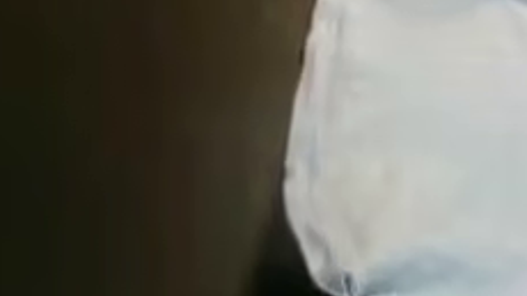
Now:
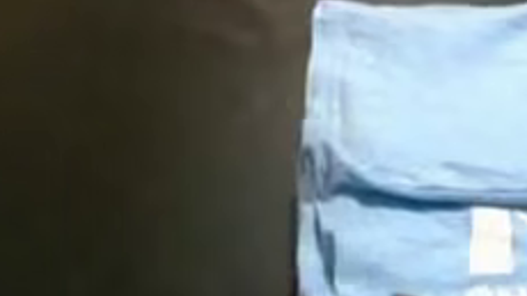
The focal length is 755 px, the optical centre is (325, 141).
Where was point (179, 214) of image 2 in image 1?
[204, 84]
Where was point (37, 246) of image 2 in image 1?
[105, 86]
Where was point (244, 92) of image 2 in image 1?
[262, 3]
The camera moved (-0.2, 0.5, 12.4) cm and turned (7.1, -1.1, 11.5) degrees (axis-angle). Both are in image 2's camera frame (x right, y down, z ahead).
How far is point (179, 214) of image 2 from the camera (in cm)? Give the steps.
Same point in image 1: (204, 84)
Lens distortion: small
With the camera's turn undone = (204, 84) rotated by (-7.1, 1.1, -11.5) degrees = (219, 201)
Parallax in x = 219 − 179 = 40 px
Pixels from centre = 219 − 325 = -106 px
Depth = (focal length × move right − pixels from centre × move ahead) ÷ parallax = (755 × (-0.2) − (-106) × 12.4) ÷ 40 = (-151 − (-1314.4)) ÷ 40 = 1163.4 ÷ 40 = 29.1 cm
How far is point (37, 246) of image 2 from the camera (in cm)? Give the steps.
Same point in image 1: (105, 86)
Lens distortion: small
With the camera's turn undone = (105, 86) rotated by (-7.1, 1.1, -11.5) degrees = (123, 223)
Parallax in x = 123 − 37 = 86 px
Pixels from centre = 123 − 325 = -202 px
Depth = (focal length × move right − pixels from centre × move ahead) ÷ parallax = (755 × (-0.2) − (-202) × 12.4) ÷ 86 = (-151 − (-2504.8)) ÷ 86 = 2353.8 ÷ 86 = 27.4 cm
